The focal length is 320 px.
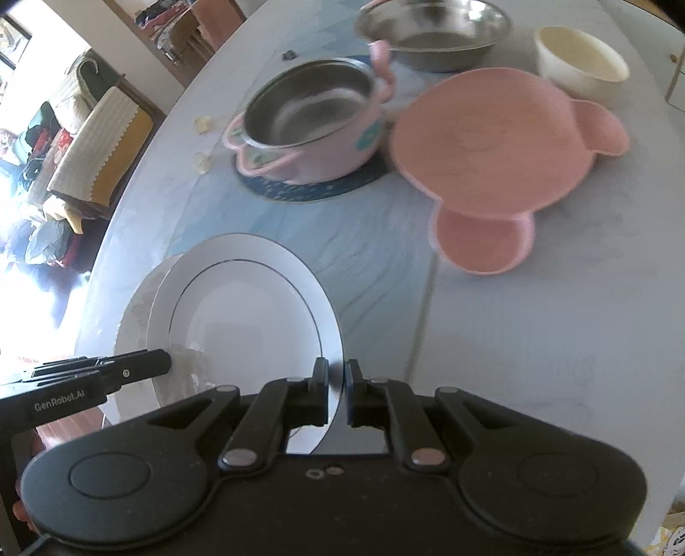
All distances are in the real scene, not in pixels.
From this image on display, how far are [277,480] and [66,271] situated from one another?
2.59 meters

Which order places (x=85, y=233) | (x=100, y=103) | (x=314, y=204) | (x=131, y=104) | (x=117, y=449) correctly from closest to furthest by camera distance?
(x=117, y=449) < (x=314, y=204) < (x=100, y=103) < (x=131, y=104) < (x=85, y=233)

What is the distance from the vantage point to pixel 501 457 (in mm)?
52

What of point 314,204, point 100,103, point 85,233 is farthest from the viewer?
point 85,233

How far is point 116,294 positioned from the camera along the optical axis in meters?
0.36

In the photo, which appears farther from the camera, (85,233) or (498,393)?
(85,233)

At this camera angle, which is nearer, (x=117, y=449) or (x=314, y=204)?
(x=117, y=449)

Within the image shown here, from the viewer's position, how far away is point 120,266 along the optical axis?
0.37 metres

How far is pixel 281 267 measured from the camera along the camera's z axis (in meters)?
0.17

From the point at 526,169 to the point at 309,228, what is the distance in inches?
8.01

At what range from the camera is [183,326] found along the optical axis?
0.19 m

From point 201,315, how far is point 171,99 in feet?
7.68

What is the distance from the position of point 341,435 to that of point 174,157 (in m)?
0.43

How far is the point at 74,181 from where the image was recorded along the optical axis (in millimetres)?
1235

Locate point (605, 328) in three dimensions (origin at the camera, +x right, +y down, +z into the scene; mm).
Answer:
(206, 28, 179)

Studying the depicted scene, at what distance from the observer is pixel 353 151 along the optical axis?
241 mm

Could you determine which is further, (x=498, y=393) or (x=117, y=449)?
(x=498, y=393)

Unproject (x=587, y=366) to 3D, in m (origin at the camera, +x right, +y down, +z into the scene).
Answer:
(0.186, 0.056, 0.177)

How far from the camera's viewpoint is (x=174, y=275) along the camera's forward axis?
7.50 inches

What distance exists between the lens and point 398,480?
0.05 m

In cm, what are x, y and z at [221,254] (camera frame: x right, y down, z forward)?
(-6.9, -2.2, 18.2)

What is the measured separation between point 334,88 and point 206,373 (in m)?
0.28

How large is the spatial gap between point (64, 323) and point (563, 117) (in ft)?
8.69
